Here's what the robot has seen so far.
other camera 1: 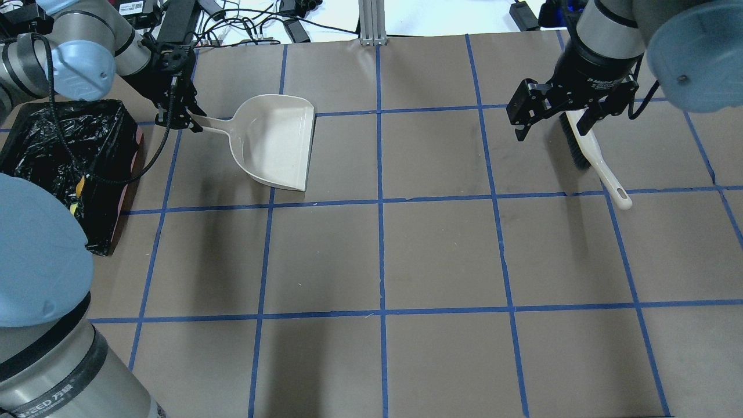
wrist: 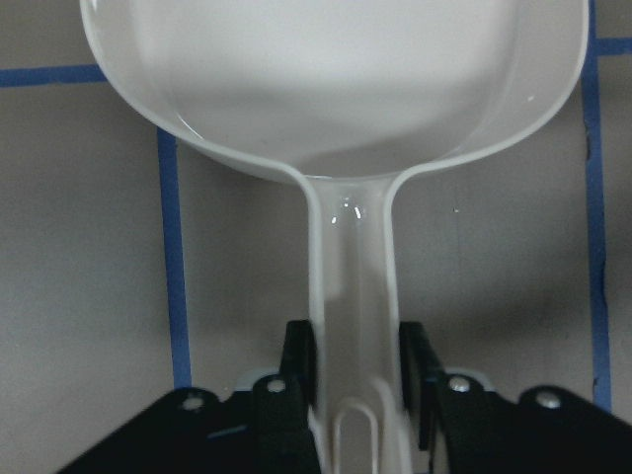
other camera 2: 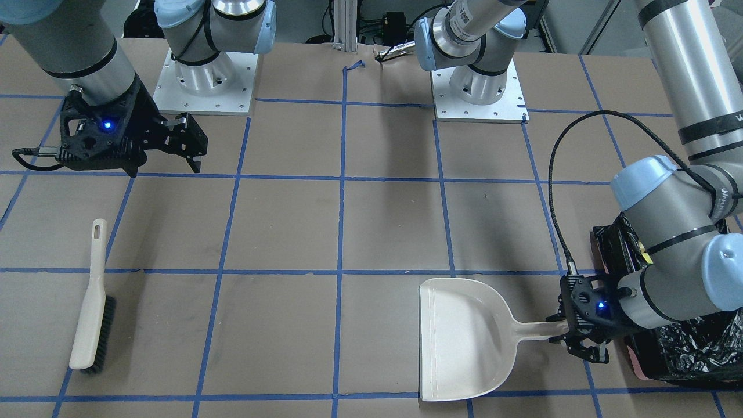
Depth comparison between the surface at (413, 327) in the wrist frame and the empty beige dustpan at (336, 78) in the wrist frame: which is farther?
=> empty beige dustpan at (336, 78) in the wrist frame
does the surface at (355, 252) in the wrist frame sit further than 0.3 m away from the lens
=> no
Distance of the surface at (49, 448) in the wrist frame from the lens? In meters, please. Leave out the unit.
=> 0.257
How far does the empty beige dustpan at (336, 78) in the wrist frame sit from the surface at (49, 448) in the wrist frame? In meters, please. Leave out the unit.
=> 0.258
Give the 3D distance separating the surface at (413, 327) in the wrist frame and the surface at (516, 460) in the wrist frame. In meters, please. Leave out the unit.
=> 0.073
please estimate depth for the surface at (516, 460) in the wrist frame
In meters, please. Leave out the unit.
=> 0.076
